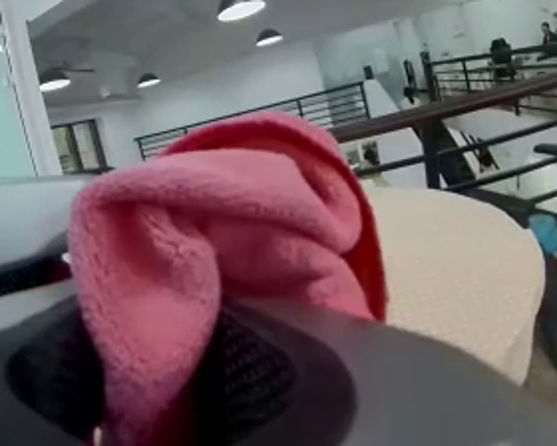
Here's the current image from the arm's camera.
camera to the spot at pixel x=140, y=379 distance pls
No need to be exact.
about 3 in
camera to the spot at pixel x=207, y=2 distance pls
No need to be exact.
about 201 in
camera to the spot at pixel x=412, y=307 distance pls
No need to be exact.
about 28 in
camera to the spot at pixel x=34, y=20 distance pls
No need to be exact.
about 50 in
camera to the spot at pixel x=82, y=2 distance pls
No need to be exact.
about 52 in
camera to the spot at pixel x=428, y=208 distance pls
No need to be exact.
about 42 in
